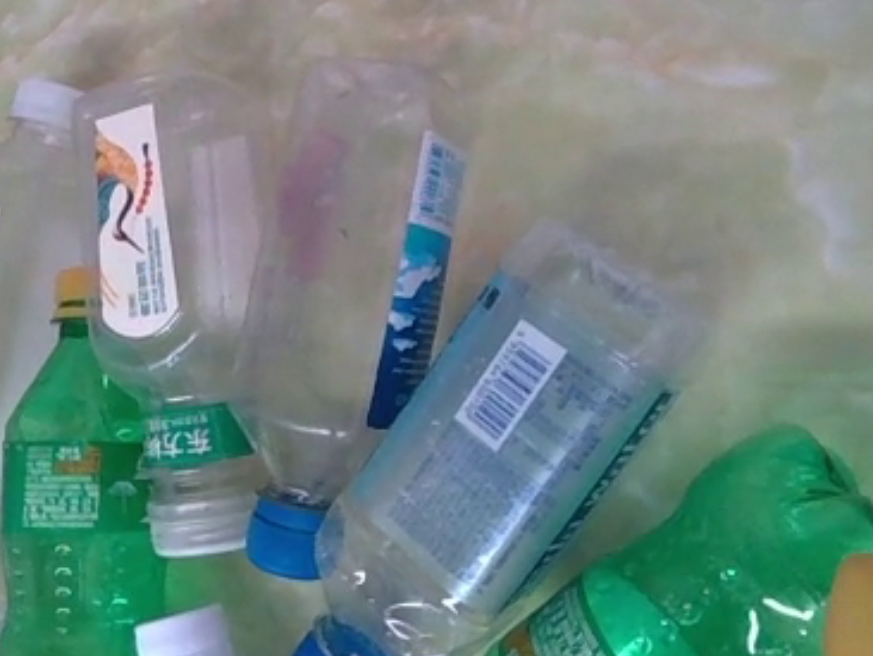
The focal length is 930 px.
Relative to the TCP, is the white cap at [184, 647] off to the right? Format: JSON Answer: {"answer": false}
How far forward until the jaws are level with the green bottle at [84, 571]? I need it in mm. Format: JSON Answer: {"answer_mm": 168}
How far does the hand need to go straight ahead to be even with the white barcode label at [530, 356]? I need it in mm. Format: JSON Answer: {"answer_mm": 140}
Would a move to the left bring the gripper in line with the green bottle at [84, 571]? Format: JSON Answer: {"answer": true}
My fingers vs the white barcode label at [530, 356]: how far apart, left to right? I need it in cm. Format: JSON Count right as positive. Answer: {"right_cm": 4.7}
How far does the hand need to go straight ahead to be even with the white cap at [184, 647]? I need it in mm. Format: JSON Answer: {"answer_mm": 147}
